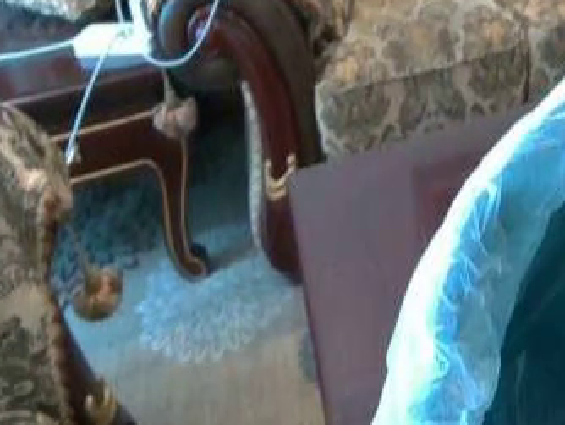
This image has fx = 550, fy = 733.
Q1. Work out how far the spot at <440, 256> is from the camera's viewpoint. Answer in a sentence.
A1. The camera is 0.6 ft from the spot at <440, 256>.

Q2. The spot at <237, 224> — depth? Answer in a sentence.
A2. Its depth is about 5.3 ft.

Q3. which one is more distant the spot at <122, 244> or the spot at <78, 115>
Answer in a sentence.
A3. That would be the spot at <122, 244>.

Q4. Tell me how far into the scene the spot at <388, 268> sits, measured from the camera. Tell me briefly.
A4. Estimated at 2.3 ft.

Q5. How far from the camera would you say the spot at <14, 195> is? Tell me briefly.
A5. Roughly 2.7 ft from the viewpoint.

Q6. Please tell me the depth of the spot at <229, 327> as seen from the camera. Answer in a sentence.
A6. It's about 4.7 ft away.

